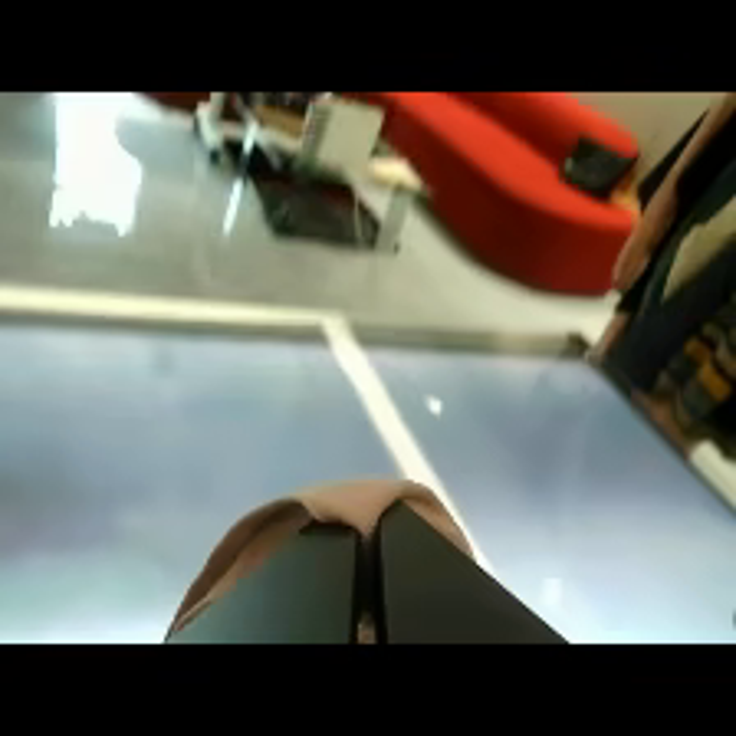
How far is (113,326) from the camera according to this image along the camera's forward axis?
1.08m

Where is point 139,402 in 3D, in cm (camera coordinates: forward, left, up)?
(95.6, 24.6, -2.6)

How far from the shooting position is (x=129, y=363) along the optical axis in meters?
1.02

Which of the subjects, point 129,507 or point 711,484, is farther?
point 711,484

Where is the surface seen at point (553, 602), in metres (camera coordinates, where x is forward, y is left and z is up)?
(0.863, -0.230, -0.243)

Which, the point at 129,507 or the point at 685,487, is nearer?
the point at 129,507

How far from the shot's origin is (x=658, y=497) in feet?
3.57

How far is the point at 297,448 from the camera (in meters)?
0.96

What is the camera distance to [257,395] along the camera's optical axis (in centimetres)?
103.3

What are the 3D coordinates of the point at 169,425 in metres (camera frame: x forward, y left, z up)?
(0.934, 0.205, -0.053)

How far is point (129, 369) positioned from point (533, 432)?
1.873ft

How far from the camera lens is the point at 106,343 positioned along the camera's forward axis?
104.0 centimetres

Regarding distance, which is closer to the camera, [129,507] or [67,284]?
[129,507]

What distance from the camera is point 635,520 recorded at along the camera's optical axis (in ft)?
3.37

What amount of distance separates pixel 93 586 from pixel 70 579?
0.02m

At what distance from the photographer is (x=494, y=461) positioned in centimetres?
105.5

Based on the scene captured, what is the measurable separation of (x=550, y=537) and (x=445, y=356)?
1.275 feet

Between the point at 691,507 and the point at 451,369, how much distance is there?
392 millimetres

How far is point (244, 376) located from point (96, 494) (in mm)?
304

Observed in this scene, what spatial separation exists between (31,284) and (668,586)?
3.062 feet

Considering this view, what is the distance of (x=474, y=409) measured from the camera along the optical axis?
1149mm
